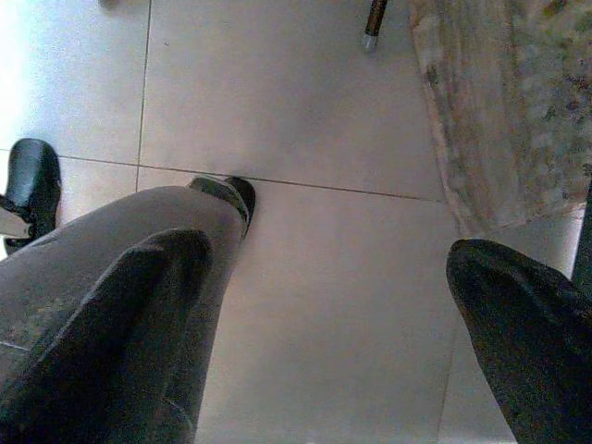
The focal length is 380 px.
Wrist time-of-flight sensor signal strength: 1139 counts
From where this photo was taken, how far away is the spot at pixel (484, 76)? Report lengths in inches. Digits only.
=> 23.9
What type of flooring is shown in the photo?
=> The floor is covered with large, pale tiles separated by thin, dark lines.
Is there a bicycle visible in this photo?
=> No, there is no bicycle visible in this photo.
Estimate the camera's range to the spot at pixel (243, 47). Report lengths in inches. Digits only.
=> 22.5
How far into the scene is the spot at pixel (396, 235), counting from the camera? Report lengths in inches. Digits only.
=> 25.3
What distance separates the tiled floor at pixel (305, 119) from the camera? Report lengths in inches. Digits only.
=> 23.5
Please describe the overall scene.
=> The view looks down past two dark gripper fingers at the lower edge of the image. A person's leg in grey trousers and dark footwear appear on the left, while a worn, patterned piece of fabric lies at the upper right. The tip of a dark, slender object is visible near the top.
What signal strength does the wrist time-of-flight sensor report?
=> The wrist time-of-flight sensor reports a signal strength of 1139 counts.
